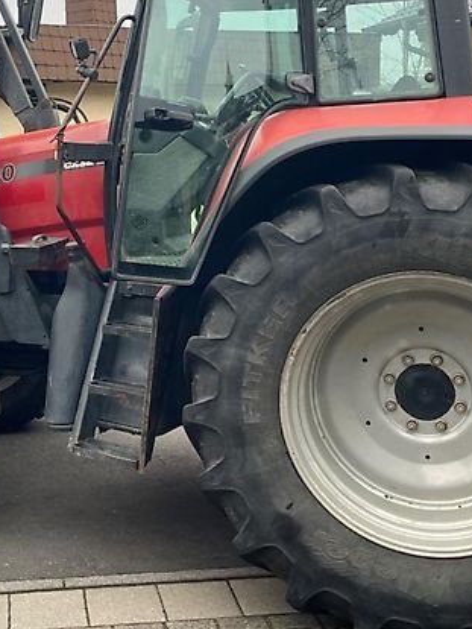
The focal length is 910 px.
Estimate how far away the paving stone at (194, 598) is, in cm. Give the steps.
Edge pixels: (162, 603), (234, 598)
Actual span ≈ 26.6 cm
Apparent span = √((234 - 162)² + (603 - 598)²) = 72 px
Distance = focal length · actual span / apparent span = 910 · 26.6 / 72 = 336.2 cm
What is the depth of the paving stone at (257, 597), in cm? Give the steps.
Edge pixels: (229, 581), (293, 610)
Actual span ≈ 25.8 cm
Apparent span = √((293 - 229)² + (610 - 581)²) = 70 px
Distance = focal length · actual span / apparent span = 910 · 25.8 / 70 = 335.4 cm
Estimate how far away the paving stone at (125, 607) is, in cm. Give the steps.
Edge pixels: (86, 609), (161, 604)
Actual span ≈ 27.3 cm
Apparent span = √((161 - 86)² + (609 - 604)²) = 75 px
Distance = focal length · actual span / apparent span = 910 · 27.3 / 75 = 331.2 cm
